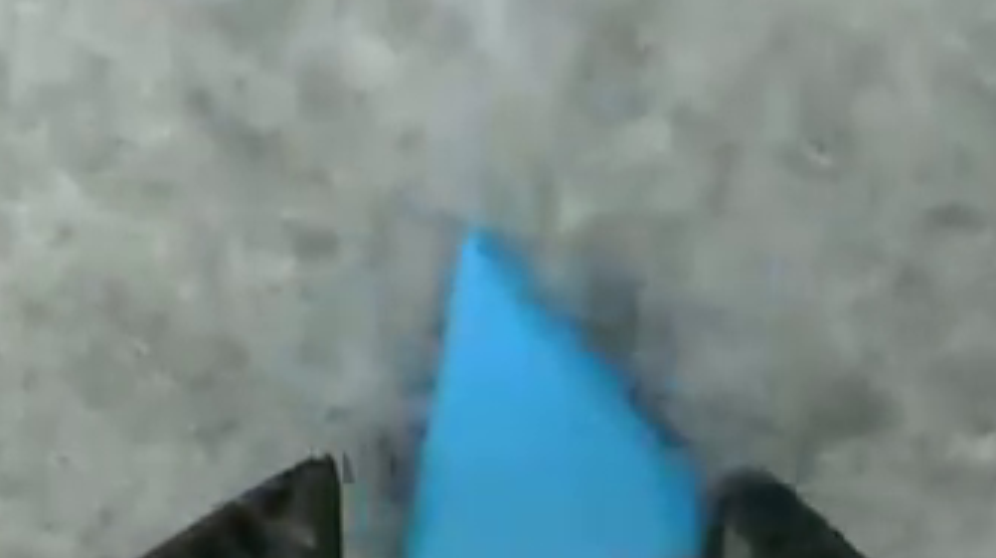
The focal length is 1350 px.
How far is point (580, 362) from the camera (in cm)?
12.4
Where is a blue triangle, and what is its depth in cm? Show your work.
Position in the image: (556, 499)
Endpoints: (423, 457), (698, 508)
Size in pixels = sqrt((698 - 423)**2 + (508 - 457)**2) = 280 px
True size ~ 2.7 cm
Distance from the camera = focal length * true size / size in pixels = 1350 * 2.7 / 280 = 13.0 cm
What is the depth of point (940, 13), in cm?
10.8
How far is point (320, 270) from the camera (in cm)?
12.7
